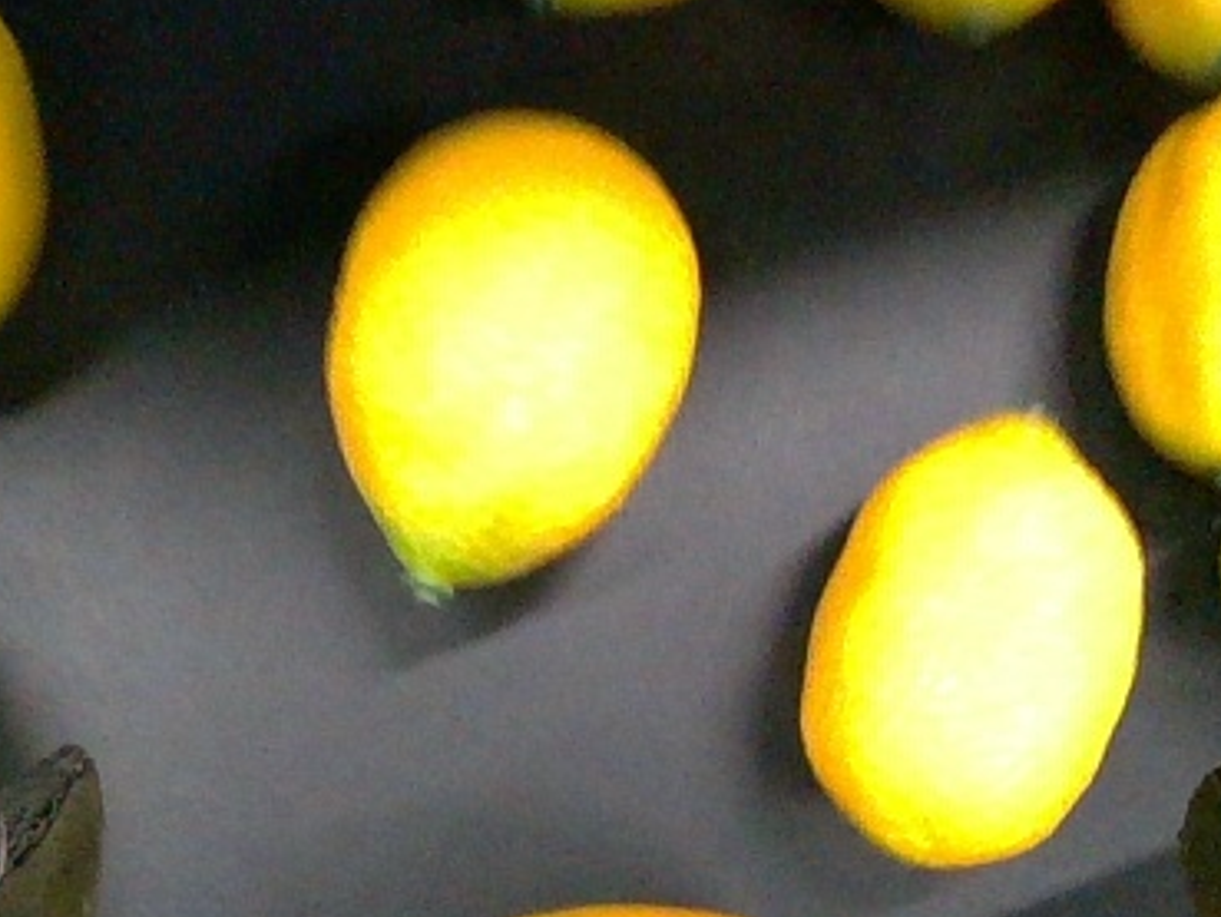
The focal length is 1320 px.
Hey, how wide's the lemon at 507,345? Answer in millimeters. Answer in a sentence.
The span of the lemon at 507,345 from edge to edge is 66 millimeters.
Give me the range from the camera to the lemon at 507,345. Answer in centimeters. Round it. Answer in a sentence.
In camera coordinates, the lemon at 507,345 has a depth of 20 centimeters.
